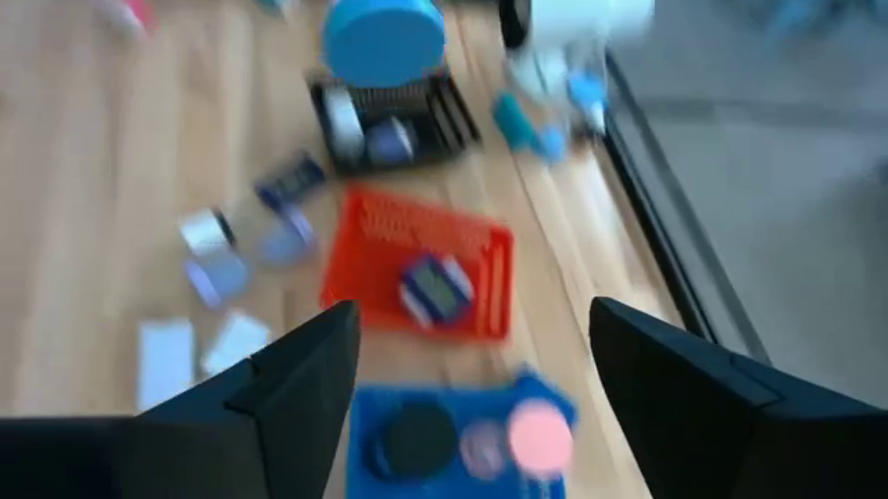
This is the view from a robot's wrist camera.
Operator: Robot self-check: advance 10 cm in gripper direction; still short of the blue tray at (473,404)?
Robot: yes
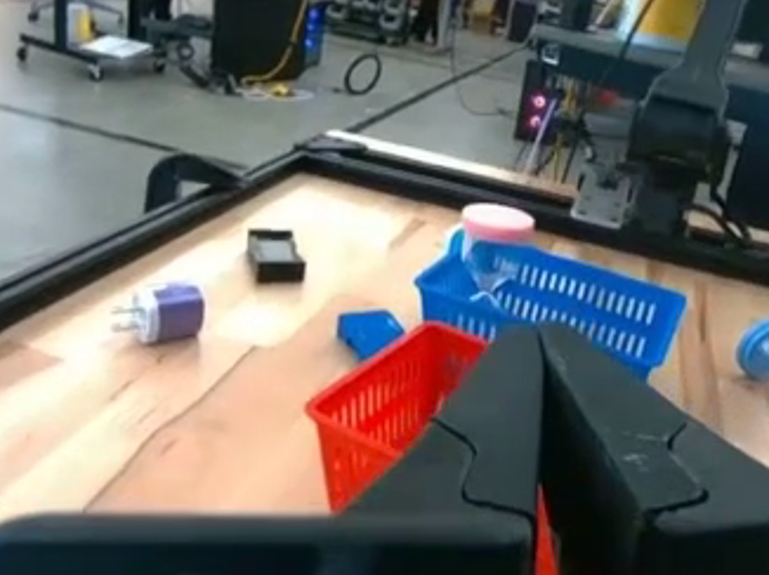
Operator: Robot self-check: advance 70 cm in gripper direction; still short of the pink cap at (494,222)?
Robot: no
